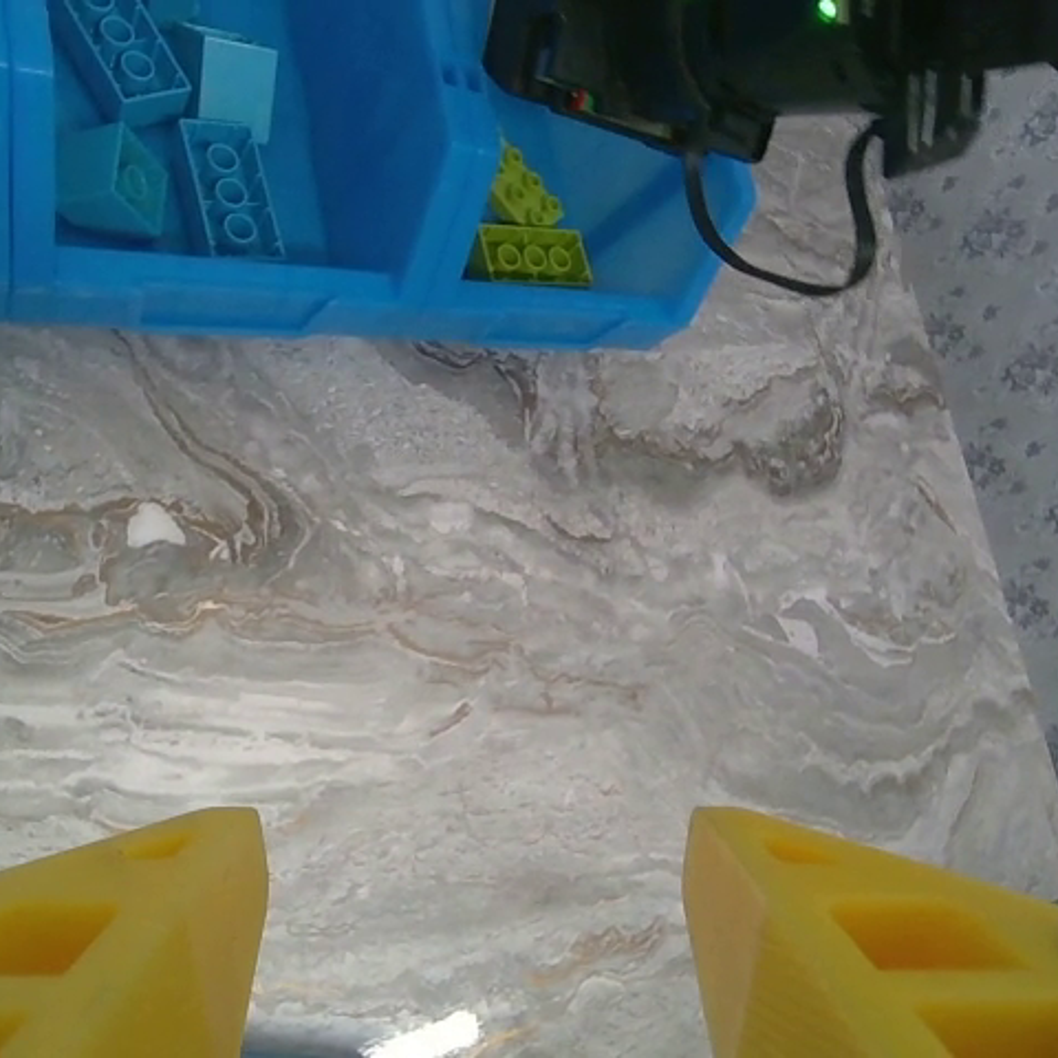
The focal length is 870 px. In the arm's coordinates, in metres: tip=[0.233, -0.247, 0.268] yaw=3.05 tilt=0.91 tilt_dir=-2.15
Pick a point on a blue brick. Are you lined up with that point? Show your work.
Blue brick: at (111, 181)
Spot straight below the gripper: (104, 833)
Error right in the image ≈ -0.032 m
Error up in the image ≈ 0.232 m
Image right, in the arm's axes = (cos(yaw), sin(yaw)) = (cos(3.05), sin(3.05)) = (-0.996, 0.091)
Image up, in the arm's axes = (-sin(yaw), cos(yaw)) = (-0.091, -0.996)
Move = error right × image right + error up × image up = -0.032 × (-0.996, 0.091) + 0.232 × (-0.091, -0.996) = (0.011, -0.234) m
Target = tip + move = (0.233, -0.247) + (0.011, -0.234) = (0.244, -0.481) m
Length of the move = √(0.011² + (-0.234)²) = 0.234 m
Lined up (within 0.02 m)? 0.234 ≥ 0.02, so no
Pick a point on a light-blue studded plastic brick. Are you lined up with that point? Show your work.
Light-blue studded plastic brick: at (223, 197)
Spot straight below the gripper: (104, 833)
Error right in the image ≈ 0.012 m
Error up in the image ≈ 0.254 m
Image right, in the arm's axes = (cos(yaw), sin(yaw)) = (cos(3.05), sin(3.05)) = (-0.996, 0.091)
Image up, in the arm's axes = (-sin(yaw), cos(yaw)) = (-0.091, -0.996)
Move = error right × image right + error up × image up = 0.012 × (-0.996, 0.091) + 0.254 × (-0.091, -0.996) = (-0.035, -0.252) m
Target = tip + move = (0.233, -0.247) + (-0.035, -0.252) = (0.198, -0.499) m
Length of the move = √((-0.035)² + (-0.252)²) = 0.254 m
Lined up (within 0.02 m)? 0.254 ≥ 0.02, so no
